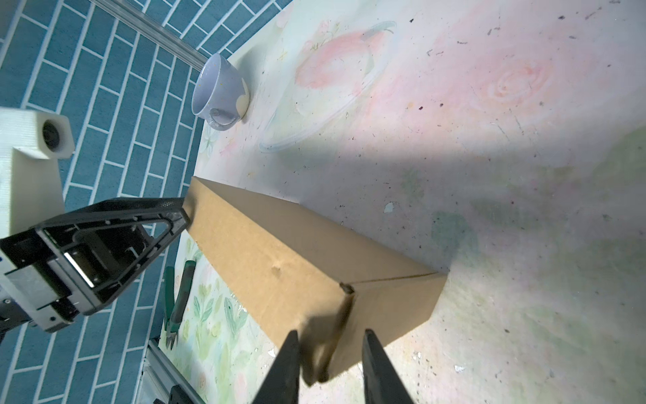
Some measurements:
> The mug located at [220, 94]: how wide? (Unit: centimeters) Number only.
13.0
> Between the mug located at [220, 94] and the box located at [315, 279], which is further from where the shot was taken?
mug
